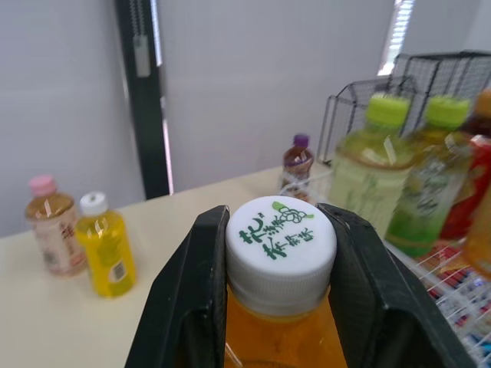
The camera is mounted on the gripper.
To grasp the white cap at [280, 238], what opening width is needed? My estimate is 2.8 centimetres.
